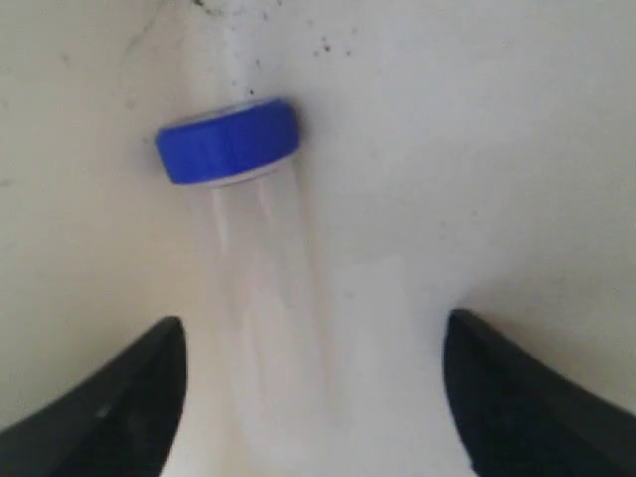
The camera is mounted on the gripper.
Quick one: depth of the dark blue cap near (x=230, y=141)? I'd estimate 10.1 centimeters.
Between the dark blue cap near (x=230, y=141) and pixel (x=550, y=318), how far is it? 8.0 centimeters or so.
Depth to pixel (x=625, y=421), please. I'd say 7.2 centimeters.
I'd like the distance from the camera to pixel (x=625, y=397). Close to 10.8 centimeters.
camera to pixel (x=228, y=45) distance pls The depth is 12.2 centimeters.
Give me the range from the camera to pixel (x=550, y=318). 11.0 centimeters or so.
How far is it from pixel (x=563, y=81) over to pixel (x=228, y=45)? It's about 7.6 centimeters.
